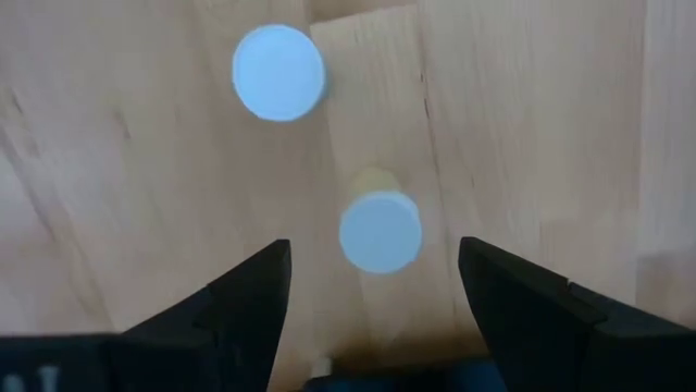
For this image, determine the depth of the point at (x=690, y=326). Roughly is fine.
Looks like 7in.
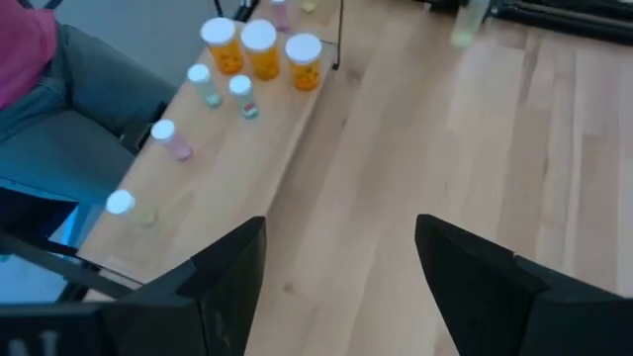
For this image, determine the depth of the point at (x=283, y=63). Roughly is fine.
Looks like 19in.
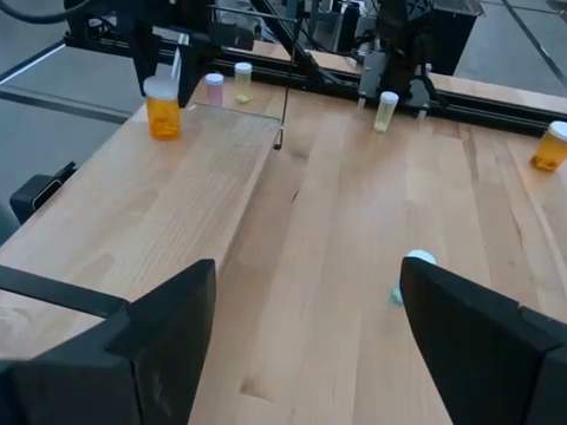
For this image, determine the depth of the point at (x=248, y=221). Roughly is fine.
Looks like 18in.
